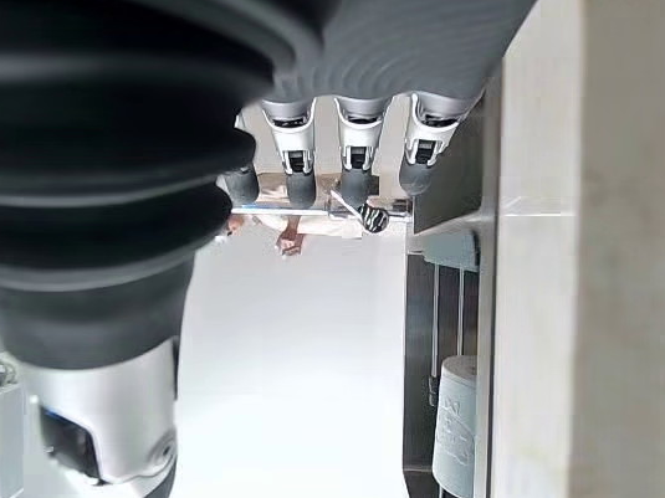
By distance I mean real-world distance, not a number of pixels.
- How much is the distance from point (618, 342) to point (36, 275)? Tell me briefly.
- Approximately 18.2 centimeters.
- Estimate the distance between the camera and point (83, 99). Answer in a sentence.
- It's 4.6 centimeters away.
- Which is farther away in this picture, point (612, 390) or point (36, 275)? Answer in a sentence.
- Point (612, 390) sits farther back.
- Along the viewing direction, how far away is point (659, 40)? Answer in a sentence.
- It's 14.7 centimeters away.
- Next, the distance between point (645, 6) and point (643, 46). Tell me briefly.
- Estimated: 1.4 centimeters.
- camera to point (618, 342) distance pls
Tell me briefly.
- Roughly 15.2 centimeters.
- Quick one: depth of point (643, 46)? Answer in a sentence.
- Its depth is about 14.6 centimeters.
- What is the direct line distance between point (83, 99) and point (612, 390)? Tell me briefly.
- Approximately 18.8 centimeters.
